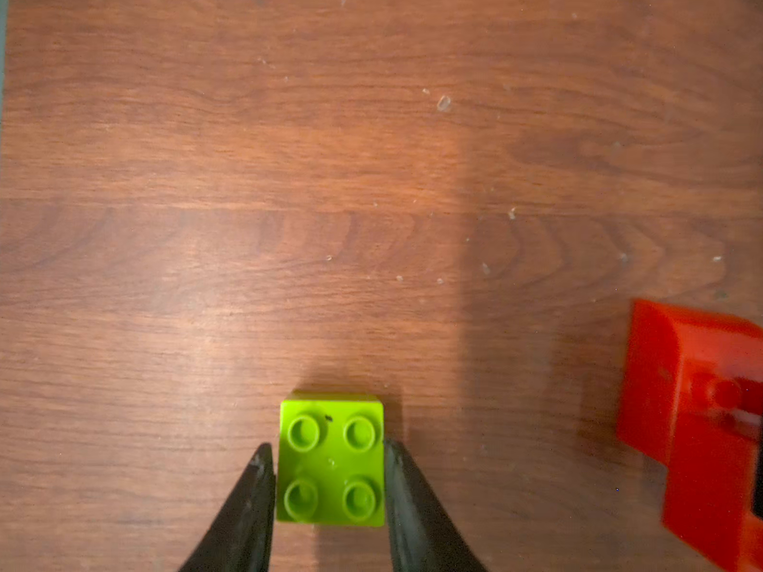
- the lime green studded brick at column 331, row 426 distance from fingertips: 1 centimetre
